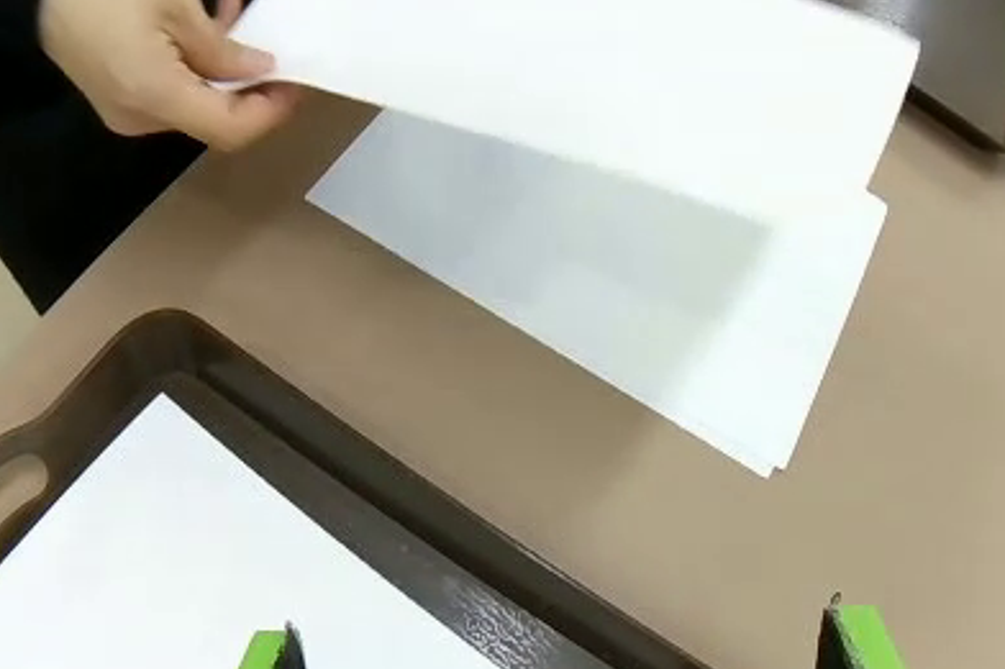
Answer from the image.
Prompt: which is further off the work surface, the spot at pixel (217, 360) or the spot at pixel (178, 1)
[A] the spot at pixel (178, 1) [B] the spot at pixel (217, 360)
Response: [A]

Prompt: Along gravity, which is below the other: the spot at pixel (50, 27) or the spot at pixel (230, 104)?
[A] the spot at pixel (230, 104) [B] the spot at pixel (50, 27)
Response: [A]

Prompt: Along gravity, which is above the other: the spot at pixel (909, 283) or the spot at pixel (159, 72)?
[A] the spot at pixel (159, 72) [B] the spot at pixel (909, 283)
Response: [A]

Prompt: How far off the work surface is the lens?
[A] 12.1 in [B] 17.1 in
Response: [B]

